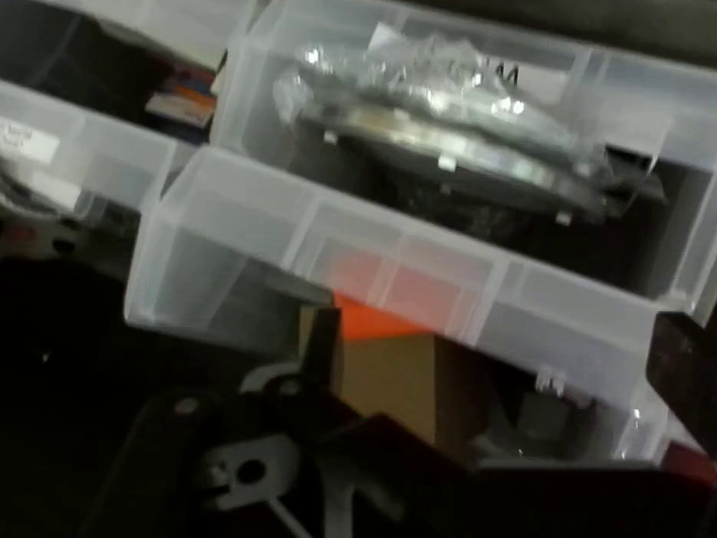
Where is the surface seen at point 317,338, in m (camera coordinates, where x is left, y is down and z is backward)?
(0.010, 0.017, -0.137)

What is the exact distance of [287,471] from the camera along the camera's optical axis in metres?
0.116

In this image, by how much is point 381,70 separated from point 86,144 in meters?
0.227

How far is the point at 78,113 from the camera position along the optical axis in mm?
398

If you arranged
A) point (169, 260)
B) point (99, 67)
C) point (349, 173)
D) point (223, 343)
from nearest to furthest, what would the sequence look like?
point (169, 260)
point (223, 343)
point (349, 173)
point (99, 67)

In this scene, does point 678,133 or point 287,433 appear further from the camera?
point 678,133

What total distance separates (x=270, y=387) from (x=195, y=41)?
36.4 centimetres

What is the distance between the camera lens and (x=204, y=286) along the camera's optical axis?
38.2 centimetres

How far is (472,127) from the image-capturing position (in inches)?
10.84

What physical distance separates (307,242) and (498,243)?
242 mm

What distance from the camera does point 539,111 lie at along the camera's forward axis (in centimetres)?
26.2

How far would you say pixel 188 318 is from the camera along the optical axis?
1.253ft

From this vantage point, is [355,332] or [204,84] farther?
[204,84]

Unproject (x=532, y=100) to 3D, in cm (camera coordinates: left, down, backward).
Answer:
(-8.4, -8.2, -26.7)

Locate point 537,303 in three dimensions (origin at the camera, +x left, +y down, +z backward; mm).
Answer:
(-85, 16, -262)

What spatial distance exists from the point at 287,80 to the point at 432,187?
0.176 meters

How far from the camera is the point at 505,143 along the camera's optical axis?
0.916ft

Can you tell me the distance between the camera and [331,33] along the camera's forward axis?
1.061 feet

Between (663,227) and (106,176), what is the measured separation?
36.0 cm

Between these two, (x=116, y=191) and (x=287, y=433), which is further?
(x=116, y=191)

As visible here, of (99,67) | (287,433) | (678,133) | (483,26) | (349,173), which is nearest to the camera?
(287,433)

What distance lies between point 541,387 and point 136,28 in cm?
36.8

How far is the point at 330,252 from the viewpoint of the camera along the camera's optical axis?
0.295 m
